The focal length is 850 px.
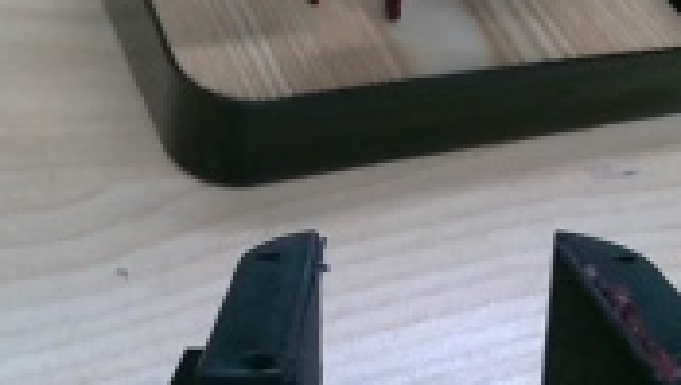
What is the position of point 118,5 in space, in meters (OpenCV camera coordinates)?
(-0.060, -0.050, 0.234)

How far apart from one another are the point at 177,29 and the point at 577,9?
0.140 m

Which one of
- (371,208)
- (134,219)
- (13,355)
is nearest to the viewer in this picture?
(13,355)

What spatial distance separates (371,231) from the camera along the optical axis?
219 mm

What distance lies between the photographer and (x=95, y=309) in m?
0.186

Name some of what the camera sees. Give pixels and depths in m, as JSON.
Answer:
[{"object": "tray", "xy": [445, 110], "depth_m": 0.229}]

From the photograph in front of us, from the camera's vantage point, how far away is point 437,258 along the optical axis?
0.716ft

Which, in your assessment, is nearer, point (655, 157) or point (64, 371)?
point (64, 371)

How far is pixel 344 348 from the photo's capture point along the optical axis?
0.194 m

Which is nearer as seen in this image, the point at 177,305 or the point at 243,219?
the point at 177,305

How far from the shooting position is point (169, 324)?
187mm

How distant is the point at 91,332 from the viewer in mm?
182

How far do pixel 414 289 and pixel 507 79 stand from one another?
2.49 inches

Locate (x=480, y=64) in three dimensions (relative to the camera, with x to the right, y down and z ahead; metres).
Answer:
(0.043, -0.039, 0.262)

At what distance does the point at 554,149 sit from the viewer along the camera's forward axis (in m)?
0.258

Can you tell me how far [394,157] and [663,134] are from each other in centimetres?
9.9

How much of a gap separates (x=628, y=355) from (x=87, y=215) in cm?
15.2

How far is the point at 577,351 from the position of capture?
0.298 ft
